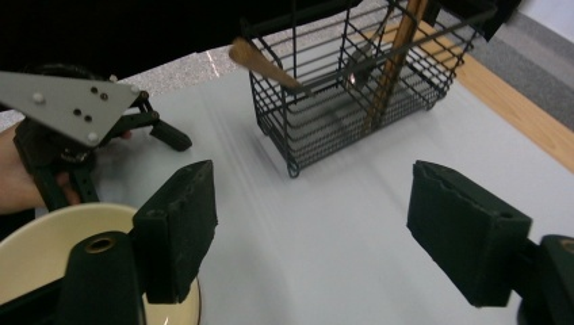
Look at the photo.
The spot at pixel (x=241, y=214) — depth, in cm? Leave out the unit.
28.5

The spot at pixel (x=274, y=239) — depth, in cm? Leave out the unit.
27.1

The spot at pixel (x=211, y=251) — depth, in cm? Leave out the unit.
26.6

